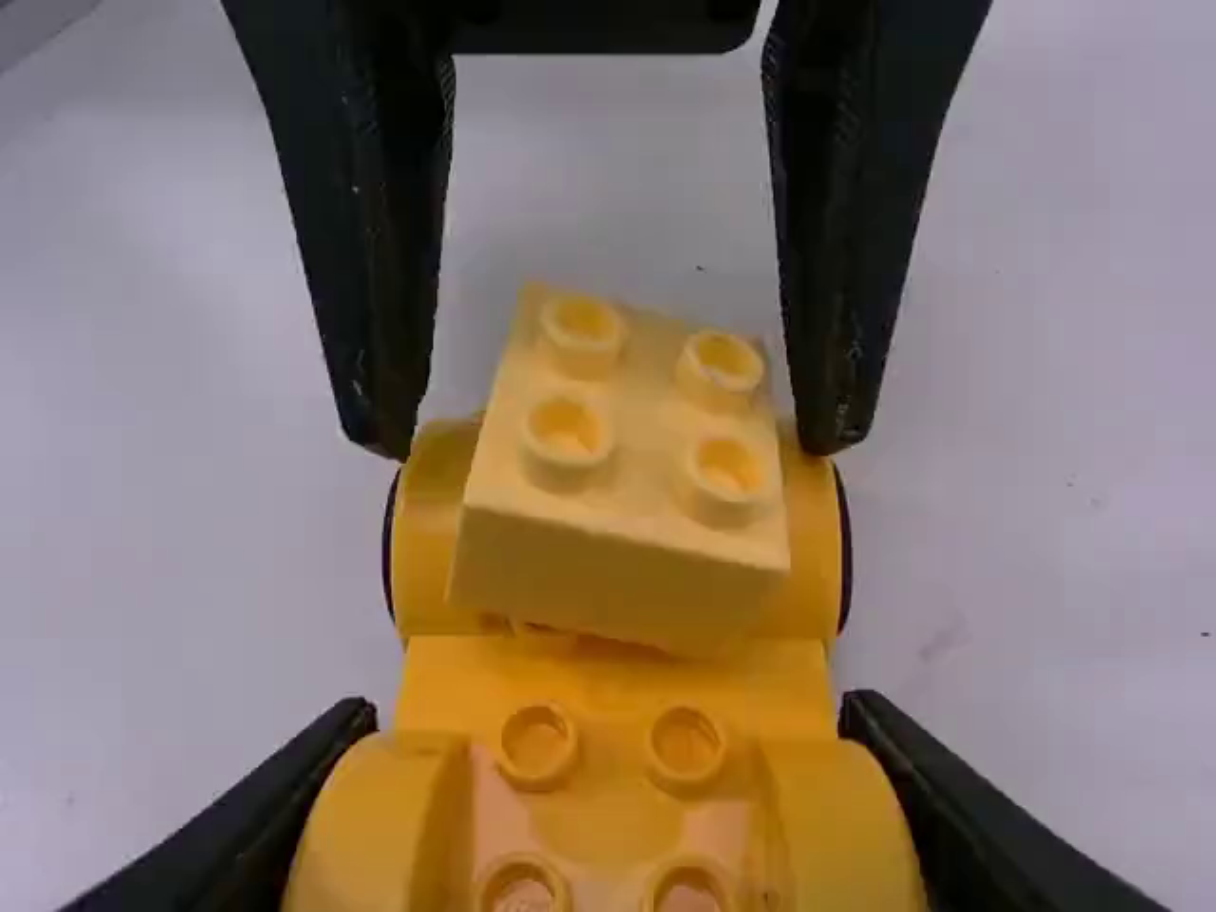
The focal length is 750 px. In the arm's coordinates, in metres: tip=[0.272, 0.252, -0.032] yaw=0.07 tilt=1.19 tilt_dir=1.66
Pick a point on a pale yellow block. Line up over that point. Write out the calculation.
Pale yellow block: pixel (618, 466)
Spot straight below the gripper: (615, 738)
Error right in the picture ~ 0.001 m
Error up in the picture ~ 0.014 m
Picture right, in the arm's axes = (cos(yaw), sin(yaw)) = (cos(0.07), sin(0.07)) = (0.998, 0.070)
Picture up, in the arm's axes = (-sin(yaw), cos(yaw)) = (-0.070, 0.998)
Move = error right * picture right + error up * picture up = 0.001 * (0.998, 0.070) + 0.014 * (-0.070, 0.998) = (0.000, 0.014) m
Goal = tip + move = (0.272, 0.252) + (0.000, 0.014) = (0.272, 0.266) m
Distance to move = sqrt(0.000**2 + 0.014**2) = 0.014 m
Already lined up (within 0.02 m)? 0.014 < 0.02, so yes
